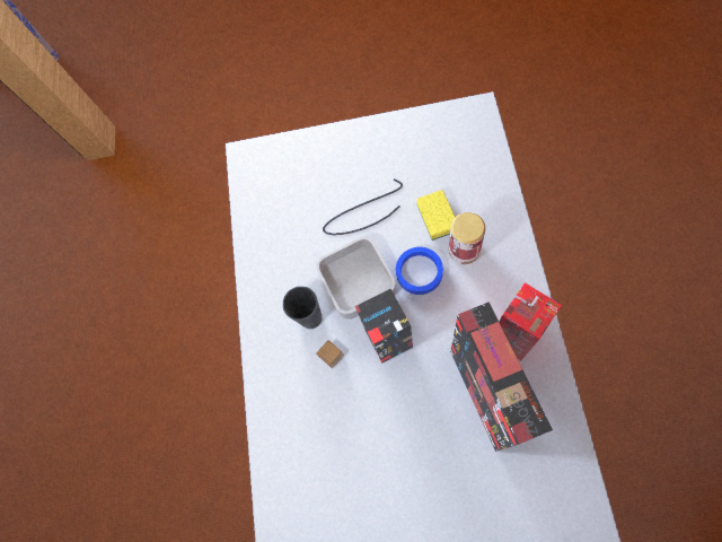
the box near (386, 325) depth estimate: 964 mm
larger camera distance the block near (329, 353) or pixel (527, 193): pixel (527, 193)
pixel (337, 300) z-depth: 1178 mm
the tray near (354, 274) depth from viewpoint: 1194 mm
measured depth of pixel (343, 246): 1174 mm
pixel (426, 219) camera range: 1190 mm
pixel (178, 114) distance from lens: 2503 mm
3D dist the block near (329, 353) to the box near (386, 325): 190 mm
